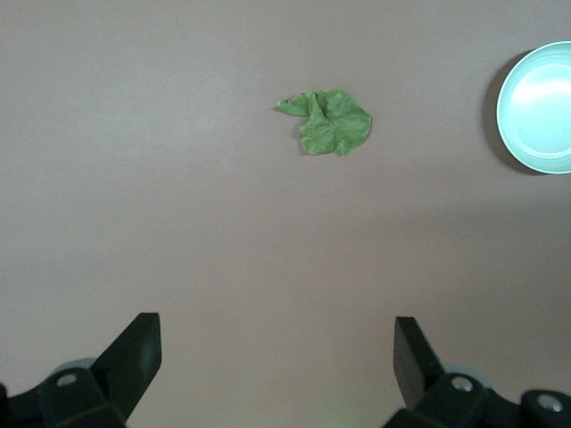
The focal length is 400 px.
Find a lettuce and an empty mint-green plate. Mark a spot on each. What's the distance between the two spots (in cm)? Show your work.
Lettuce: at (329, 122), depth ≈ 61.3 cm
Empty mint-green plate: at (561, 107), depth ≈ 61.8 cm
Offset across the image ≈ 36.5 cm
Depth offset = 61.8 - 61.3 = 0.5 cm
Total distance = √(offset across the image² + depth offset²) = √(36.5² + 0.5²) = 36.5 cm
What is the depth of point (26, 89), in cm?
63.1
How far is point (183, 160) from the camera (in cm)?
64.3
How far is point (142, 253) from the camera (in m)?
0.666
